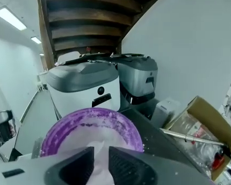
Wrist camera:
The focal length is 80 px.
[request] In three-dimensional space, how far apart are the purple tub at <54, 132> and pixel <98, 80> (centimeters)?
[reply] 37.5
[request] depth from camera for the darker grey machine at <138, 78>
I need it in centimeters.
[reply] 86.8
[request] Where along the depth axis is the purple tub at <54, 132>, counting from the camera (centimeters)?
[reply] 11.7
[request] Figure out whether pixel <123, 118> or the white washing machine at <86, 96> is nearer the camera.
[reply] pixel <123, 118>
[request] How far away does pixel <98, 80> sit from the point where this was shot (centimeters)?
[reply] 46.1
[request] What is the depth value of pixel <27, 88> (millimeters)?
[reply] 1845
